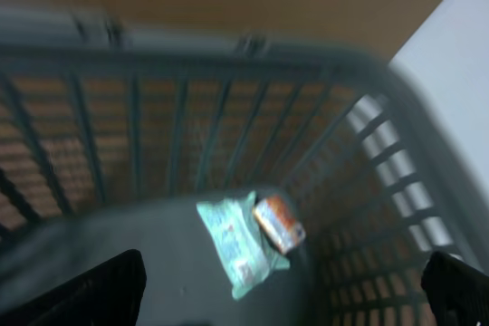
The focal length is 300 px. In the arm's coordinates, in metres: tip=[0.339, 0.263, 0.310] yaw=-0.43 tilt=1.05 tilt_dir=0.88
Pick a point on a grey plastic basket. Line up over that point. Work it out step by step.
Grey plastic basket: at (142, 114)
Where the gripper would land: (172, 315)
Offset right in the picture ≈ -0.070 m
Offset up in the picture ≈ 0.135 m
Picture right, in the arm's axes = (cos(yaw), sin(yaw)) = (cos(-0.43), sin(-0.43)) = (0.909, -0.417)
Picture up, in the arm's axes = (-sin(yaw), cos(yaw)) = (0.417, 0.909)
Move = offset right * picture right + offset up * picture up = -0.070 * (0.909, -0.417) + 0.135 * (0.417, 0.909) = (-0.007, 0.152) m
New position = tip + move = (0.339, 0.263) + (-0.007, 0.152) = (0.332, 0.415) m
Distance to move = sqrt((-0.007)^2 + 0.152^2) = 0.152 m
Already lined up (within 0.02 m)? 0.152 >= 0.02, so no
